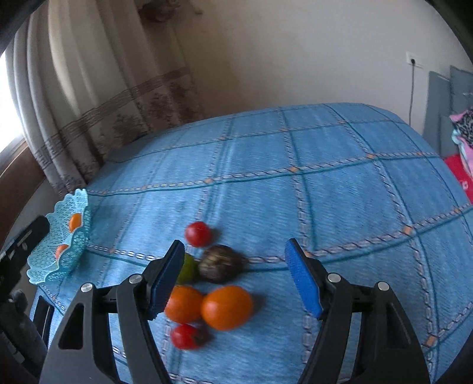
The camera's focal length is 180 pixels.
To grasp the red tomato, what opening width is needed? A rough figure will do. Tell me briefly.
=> 3 centimeters or so.
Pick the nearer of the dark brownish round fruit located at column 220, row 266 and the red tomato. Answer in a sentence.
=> The dark brownish round fruit is closest.
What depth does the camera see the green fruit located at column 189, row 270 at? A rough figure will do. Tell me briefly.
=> About 16 centimeters from the camera.
